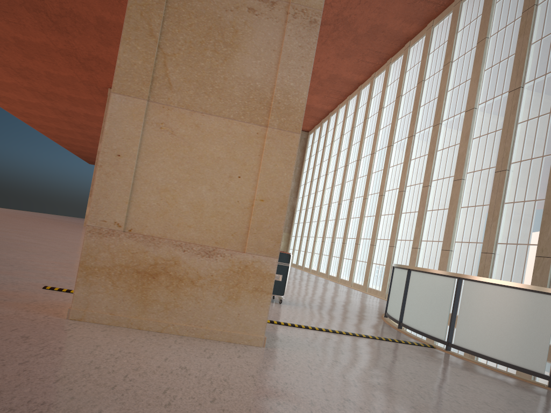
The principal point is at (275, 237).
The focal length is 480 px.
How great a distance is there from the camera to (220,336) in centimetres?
757

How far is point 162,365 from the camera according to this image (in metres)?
5.67

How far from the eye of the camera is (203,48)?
7541 millimetres

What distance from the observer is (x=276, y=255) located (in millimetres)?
7737

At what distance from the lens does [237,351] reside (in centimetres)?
705

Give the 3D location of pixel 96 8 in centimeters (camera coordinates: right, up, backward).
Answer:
(-1380, 1770, -3672)

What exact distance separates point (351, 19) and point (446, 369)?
2843cm

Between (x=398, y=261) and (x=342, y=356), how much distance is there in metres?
21.5

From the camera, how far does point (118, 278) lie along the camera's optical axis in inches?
289

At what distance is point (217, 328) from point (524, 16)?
20357 mm

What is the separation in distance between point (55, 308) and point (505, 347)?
327 inches

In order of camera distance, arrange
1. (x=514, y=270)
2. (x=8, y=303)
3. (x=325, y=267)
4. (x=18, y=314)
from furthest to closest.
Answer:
(x=325, y=267) → (x=514, y=270) → (x=8, y=303) → (x=18, y=314)

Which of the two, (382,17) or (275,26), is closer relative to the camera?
(275,26)

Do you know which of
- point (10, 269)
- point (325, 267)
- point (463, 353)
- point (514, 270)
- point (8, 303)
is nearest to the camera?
point (8, 303)

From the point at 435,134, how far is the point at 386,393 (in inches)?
907

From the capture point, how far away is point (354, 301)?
64.4 feet

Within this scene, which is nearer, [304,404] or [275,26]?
[304,404]

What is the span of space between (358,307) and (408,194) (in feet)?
45.0

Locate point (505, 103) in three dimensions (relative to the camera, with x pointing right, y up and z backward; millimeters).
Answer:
(10059, 5871, -20823)

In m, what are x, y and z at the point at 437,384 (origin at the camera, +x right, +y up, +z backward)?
(2.47, -2.24, -7.25)

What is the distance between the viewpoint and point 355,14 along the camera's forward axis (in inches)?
1210

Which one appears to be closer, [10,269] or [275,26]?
[275,26]

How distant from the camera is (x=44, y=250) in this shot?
58.0 feet
